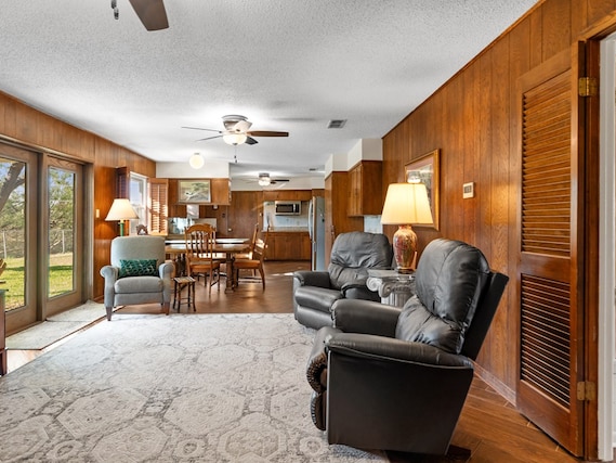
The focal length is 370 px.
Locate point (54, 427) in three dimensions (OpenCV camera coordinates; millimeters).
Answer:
(-1465, 1132, 2107)

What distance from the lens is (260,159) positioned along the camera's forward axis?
784 cm

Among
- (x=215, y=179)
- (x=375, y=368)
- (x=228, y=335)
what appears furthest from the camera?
(x=215, y=179)

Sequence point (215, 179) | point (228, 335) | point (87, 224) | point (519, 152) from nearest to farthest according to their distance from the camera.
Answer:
1. point (519, 152)
2. point (228, 335)
3. point (87, 224)
4. point (215, 179)

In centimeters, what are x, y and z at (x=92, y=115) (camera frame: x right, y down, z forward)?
(-265, -142, 449)

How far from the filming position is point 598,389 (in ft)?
6.35

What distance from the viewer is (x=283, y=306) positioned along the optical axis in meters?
5.32

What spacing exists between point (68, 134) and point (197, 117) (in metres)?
1.79

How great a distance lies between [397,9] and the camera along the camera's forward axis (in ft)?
7.71

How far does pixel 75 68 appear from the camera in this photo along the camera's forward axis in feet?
10.2

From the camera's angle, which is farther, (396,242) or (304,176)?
(304,176)

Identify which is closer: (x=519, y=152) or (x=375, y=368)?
(x=375, y=368)

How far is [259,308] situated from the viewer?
5177 mm

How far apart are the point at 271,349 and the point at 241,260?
3.28 meters

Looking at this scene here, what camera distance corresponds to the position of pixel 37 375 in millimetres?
2835

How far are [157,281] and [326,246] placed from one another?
380 centimetres

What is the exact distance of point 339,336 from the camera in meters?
1.83

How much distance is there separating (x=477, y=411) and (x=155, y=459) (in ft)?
6.44

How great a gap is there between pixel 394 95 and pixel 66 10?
9.70 ft

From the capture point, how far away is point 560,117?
6.93ft

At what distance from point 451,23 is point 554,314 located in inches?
76.4

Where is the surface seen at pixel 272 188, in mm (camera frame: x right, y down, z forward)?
(-1099, -1319, 11342)
